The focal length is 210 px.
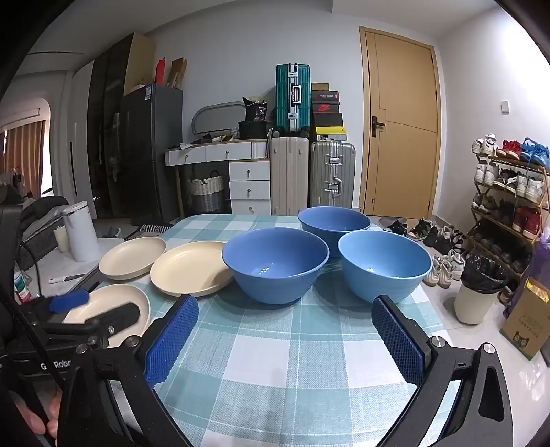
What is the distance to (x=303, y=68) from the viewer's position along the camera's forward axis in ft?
4.00

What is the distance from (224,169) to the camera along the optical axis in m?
1.98

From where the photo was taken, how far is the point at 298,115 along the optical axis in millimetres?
1385

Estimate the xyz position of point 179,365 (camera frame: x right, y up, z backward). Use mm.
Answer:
(-132, -159, -204)

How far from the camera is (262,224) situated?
63.7 centimetres

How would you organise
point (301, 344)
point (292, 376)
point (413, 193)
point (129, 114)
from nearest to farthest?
1. point (292, 376)
2. point (301, 344)
3. point (129, 114)
4. point (413, 193)

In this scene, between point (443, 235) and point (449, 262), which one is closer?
point (449, 262)

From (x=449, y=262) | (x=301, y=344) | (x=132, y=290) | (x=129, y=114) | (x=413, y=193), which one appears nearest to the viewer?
(x=301, y=344)

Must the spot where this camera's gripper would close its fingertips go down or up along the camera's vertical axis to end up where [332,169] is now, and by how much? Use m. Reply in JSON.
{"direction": "up", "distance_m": 0.542}

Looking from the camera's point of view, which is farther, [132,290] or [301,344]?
[132,290]

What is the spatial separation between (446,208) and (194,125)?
2.80 metres

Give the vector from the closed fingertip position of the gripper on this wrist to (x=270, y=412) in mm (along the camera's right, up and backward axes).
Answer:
(-15, -142, -31)

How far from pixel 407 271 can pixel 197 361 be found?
359 millimetres

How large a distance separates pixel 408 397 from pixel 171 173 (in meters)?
2.22

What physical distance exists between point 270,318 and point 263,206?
56.58 inches

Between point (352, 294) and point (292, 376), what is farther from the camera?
point (352, 294)

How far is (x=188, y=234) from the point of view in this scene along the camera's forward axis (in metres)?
0.57

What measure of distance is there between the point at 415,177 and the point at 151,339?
2423mm

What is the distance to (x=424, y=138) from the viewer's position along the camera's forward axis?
168.5cm

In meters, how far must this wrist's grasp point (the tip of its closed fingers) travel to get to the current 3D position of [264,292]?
0.15

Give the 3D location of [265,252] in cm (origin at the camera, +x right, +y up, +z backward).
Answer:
(-3.5, -2.7, -38.2)

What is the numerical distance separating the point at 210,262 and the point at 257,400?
11.91 inches

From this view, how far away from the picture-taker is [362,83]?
60.51 inches

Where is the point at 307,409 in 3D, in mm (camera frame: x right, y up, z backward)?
(24, -177, -164)

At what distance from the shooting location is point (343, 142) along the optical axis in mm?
1809

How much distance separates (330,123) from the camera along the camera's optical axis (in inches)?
57.36

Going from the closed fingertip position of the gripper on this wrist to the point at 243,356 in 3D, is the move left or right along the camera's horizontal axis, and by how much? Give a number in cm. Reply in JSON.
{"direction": "left", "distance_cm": 5.1}
